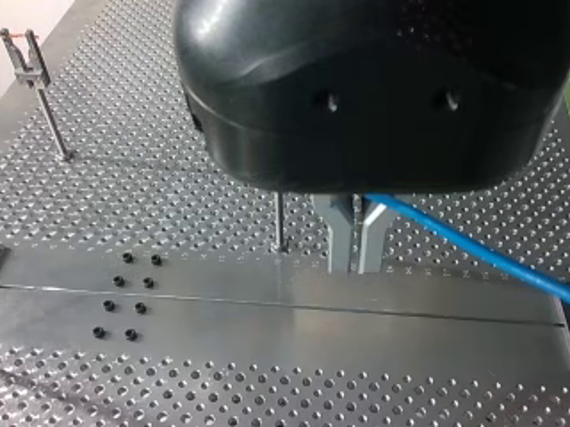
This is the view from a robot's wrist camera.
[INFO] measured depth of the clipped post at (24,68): 60.2 cm
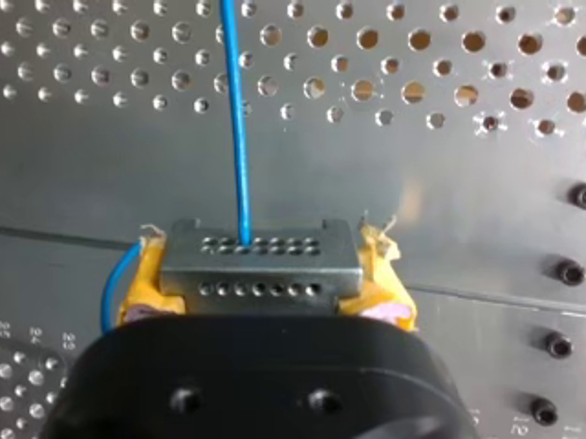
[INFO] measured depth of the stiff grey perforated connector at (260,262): 12.1 cm
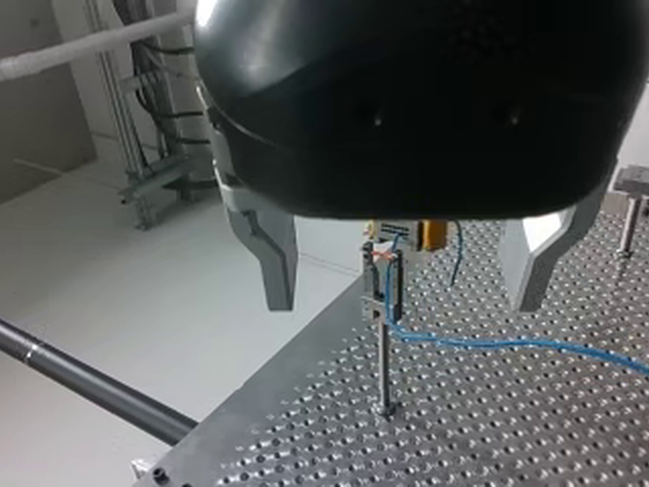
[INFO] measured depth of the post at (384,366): 51.6 cm
